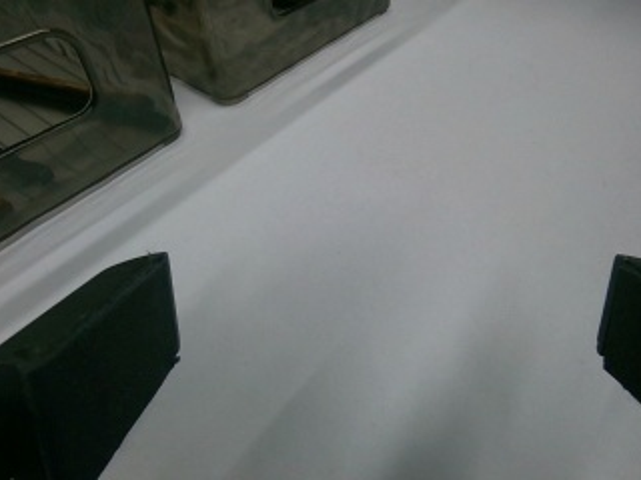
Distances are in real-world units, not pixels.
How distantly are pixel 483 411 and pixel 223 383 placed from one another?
8.0cm

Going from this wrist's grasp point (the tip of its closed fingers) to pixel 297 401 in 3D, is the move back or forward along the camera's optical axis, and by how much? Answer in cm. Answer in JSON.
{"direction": "forward", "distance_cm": 1.9}

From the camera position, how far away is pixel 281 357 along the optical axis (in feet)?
0.46

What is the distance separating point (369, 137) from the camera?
0.21 metres

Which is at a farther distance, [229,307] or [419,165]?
[419,165]

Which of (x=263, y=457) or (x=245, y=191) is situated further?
(x=245, y=191)

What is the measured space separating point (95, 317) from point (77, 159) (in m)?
0.13

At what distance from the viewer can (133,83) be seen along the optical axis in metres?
0.18

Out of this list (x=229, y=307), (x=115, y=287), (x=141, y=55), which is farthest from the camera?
(x=141, y=55)

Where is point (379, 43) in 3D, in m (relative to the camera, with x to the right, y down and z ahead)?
(0.036, -0.119, 0.261)

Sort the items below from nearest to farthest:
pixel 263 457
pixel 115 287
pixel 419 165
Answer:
pixel 115 287 → pixel 263 457 → pixel 419 165

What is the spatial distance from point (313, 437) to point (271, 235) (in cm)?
7.6

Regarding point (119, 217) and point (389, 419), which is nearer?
point (389, 419)

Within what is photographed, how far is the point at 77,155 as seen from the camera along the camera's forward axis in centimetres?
17.4

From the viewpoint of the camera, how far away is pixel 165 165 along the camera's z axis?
0.20 meters

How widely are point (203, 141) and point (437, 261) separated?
0.12 m

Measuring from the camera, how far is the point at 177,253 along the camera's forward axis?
0.547 ft

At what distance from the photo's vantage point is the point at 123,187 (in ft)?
0.62

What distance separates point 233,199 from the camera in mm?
183

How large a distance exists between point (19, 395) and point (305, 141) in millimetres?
167

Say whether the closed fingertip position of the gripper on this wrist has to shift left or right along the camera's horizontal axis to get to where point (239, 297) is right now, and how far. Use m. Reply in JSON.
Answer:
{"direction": "left", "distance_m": 0.045}

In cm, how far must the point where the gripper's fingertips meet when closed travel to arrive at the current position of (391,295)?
4.4

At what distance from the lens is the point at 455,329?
145 millimetres

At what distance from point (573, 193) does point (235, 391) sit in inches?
6.28

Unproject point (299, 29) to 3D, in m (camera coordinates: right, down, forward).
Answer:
(-0.011, -0.111, 0.228)

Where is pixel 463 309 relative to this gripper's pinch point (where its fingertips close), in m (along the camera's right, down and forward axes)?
(0.033, 0.017, 0.037)

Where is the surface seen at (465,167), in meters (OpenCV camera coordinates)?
(0.066, -0.033, 0.193)
